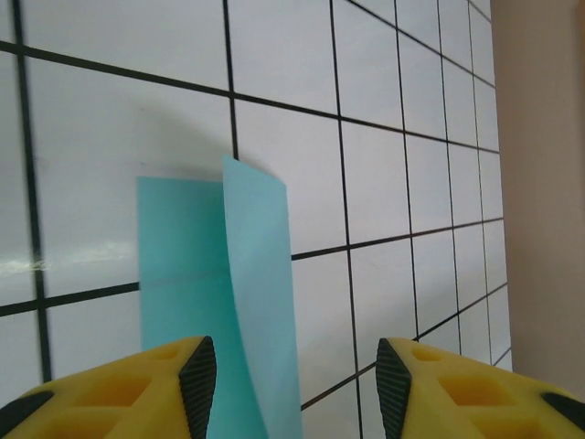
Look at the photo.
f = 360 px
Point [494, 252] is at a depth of 0.517m.
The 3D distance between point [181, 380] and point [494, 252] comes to 0.546m.
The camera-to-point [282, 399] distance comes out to 0.228m.
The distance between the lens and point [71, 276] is 0.150m.
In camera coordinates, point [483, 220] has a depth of 0.490m.
